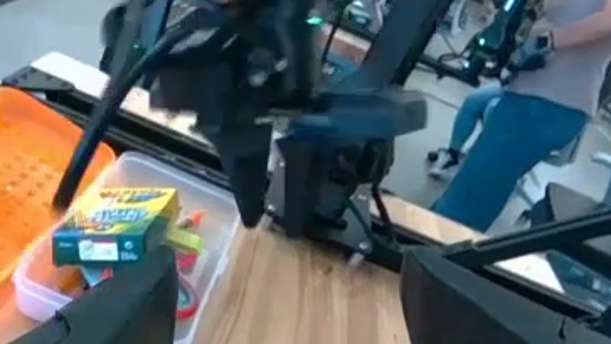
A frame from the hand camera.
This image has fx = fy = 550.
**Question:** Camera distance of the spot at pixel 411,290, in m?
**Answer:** 0.103 m, roughly.

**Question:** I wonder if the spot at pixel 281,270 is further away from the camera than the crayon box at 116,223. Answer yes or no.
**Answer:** Yes

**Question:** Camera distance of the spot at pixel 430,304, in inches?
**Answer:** 3.8 in.

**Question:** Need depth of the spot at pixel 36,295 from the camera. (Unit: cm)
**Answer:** Around 35.9 cm.

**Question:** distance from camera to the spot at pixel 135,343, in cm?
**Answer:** Its depth is about 7.3 cm.

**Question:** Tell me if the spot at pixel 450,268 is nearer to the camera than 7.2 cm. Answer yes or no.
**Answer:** No

